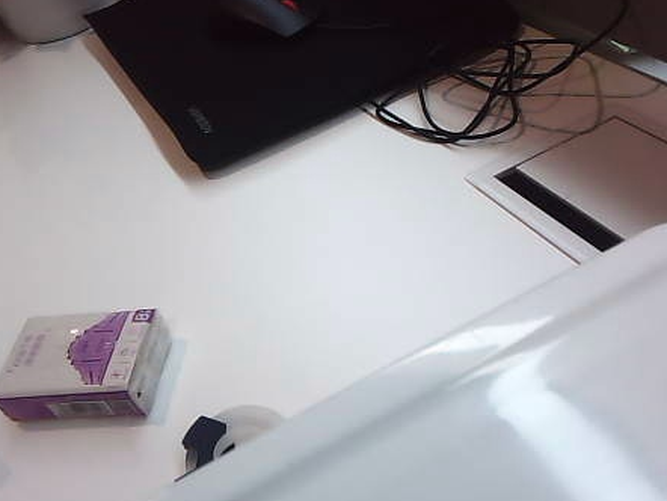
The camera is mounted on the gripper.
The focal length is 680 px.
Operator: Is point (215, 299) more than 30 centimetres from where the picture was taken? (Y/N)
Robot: Y
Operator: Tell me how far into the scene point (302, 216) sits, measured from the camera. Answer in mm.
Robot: Roughly 444 millimetres
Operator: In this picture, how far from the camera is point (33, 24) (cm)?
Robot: Roughly 73.3 centimetres
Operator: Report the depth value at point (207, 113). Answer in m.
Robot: Roughly 0.515 metres
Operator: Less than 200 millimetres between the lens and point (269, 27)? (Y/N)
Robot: N
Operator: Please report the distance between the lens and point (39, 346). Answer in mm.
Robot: Roughly 354 millimetres
